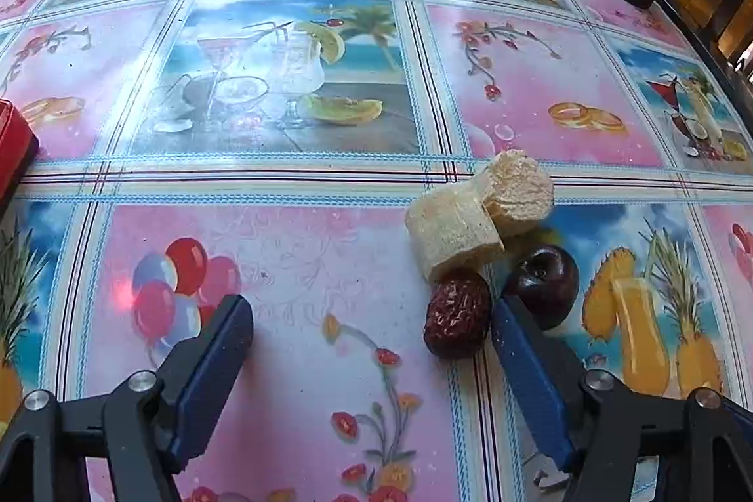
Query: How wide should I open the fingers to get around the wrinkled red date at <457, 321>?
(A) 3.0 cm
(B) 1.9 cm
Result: B
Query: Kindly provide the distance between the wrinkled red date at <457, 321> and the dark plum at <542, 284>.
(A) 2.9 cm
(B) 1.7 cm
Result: A
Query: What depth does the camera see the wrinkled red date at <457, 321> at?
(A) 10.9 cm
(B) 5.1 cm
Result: A
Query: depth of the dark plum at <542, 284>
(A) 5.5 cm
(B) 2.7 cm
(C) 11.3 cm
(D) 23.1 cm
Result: C
